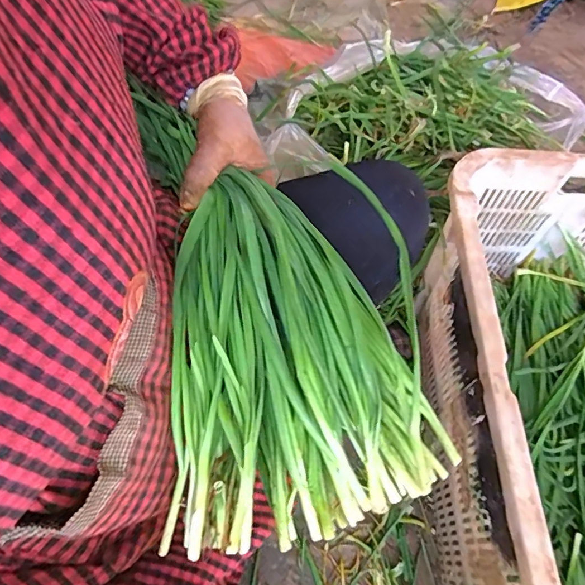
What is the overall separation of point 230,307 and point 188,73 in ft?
0.69

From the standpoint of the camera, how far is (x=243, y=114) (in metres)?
0.39

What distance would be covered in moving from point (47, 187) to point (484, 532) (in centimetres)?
53.4

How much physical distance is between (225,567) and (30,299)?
31.0 cm

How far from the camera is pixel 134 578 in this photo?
32.1 cm

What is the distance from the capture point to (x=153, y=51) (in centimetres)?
36.9

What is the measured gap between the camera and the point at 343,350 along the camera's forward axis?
0.29 m

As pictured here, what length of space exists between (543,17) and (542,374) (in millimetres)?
1357

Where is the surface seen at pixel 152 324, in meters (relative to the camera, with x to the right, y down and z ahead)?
(-0.100, 0.022, 0.307)

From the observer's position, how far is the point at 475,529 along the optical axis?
0.50m

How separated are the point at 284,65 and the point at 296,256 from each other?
116.5cm

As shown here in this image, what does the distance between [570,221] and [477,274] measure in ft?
1.11

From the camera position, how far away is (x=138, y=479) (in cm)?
28.0

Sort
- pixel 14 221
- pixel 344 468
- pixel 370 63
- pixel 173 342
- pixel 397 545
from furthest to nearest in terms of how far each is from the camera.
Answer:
pixel 370 63
pixel 397 545
pixel 173 342
pixel 344 468
pixel 14 221

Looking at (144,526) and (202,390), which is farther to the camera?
(144,526)

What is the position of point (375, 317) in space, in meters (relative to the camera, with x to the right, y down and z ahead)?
(0.056, 0.017, 0.297)

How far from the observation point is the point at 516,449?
0.41 metres

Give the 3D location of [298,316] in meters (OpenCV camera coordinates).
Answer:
(0.004, 0.017, 0.306)

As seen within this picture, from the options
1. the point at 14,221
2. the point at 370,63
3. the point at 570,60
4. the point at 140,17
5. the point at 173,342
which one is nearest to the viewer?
the point at 14,221

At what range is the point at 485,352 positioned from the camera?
1.497ft

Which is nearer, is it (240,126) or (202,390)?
(202,390)

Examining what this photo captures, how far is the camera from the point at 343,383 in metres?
0.29

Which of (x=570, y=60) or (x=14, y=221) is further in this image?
(x=570, y=60)
